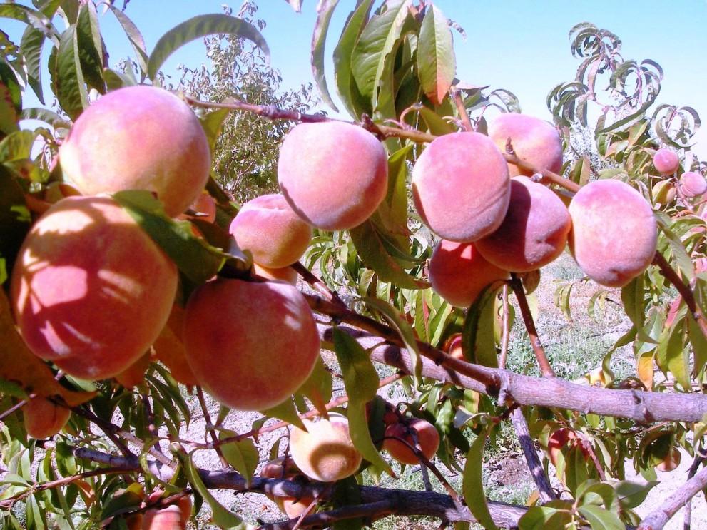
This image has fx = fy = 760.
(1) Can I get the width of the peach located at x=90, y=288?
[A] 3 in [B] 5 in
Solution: A
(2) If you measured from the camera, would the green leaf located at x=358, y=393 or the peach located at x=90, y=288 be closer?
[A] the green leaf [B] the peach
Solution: B
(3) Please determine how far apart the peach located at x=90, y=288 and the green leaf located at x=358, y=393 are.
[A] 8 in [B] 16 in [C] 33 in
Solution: A
